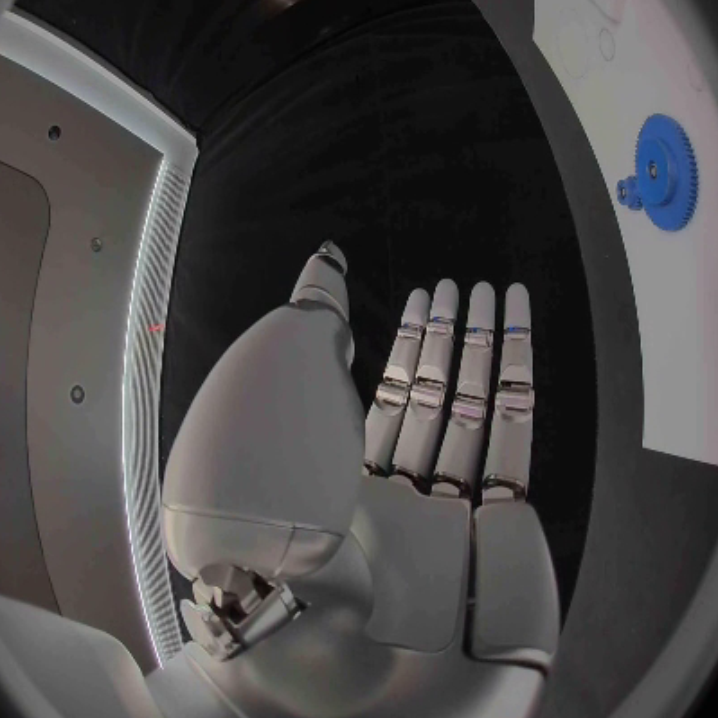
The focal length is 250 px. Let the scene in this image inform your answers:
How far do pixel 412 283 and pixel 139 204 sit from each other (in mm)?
1286

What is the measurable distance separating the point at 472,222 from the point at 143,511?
161.3 cm

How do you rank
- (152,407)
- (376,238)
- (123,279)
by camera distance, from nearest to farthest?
1. (376,238)
2. (123,279)
3. (152,407)

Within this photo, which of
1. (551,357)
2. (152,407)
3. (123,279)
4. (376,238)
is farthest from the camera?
(152,407)

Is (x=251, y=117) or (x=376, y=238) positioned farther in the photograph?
(x=251, y=117)

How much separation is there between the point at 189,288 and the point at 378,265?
32.90 inches

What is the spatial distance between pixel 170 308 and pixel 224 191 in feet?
1.714

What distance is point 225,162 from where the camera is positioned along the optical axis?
835mm

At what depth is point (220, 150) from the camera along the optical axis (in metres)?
0.869

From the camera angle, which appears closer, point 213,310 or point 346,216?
point 346,216

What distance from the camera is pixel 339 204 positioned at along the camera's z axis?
60.0 cm

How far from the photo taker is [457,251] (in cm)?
48.2

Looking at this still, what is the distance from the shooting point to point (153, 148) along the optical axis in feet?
2.537

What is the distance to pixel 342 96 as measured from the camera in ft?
2.010

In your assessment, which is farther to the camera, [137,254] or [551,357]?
[137,254]

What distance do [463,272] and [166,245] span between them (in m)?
1.296

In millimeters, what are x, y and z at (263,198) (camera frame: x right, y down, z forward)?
(-320, -433, 716)

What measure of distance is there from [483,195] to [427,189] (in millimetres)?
131

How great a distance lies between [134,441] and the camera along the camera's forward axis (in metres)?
0.837

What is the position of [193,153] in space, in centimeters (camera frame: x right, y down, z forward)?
(-90.9, -89.8, 96.1)

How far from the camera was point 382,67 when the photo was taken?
1.842ft

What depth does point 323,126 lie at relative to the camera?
2.085ft

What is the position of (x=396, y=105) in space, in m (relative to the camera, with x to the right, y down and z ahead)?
(0.119, -0.571, 0.543)
